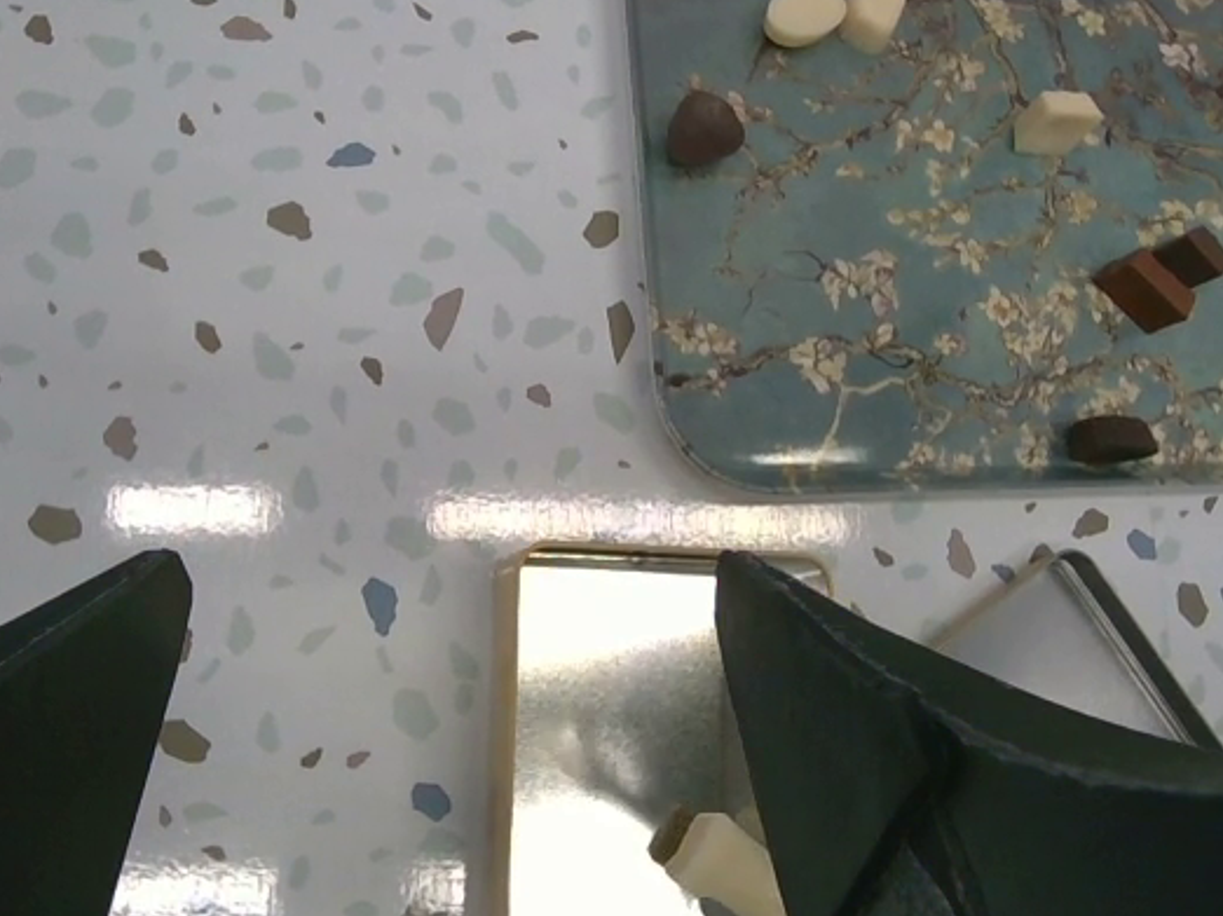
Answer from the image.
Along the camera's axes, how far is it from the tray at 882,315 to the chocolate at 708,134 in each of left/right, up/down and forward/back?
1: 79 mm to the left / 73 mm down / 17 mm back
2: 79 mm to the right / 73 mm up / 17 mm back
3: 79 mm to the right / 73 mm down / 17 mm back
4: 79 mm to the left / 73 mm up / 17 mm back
4: 79 mm to the left / 73 mm up / 17 mm back
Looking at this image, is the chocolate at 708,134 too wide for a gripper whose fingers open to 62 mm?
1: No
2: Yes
1: No
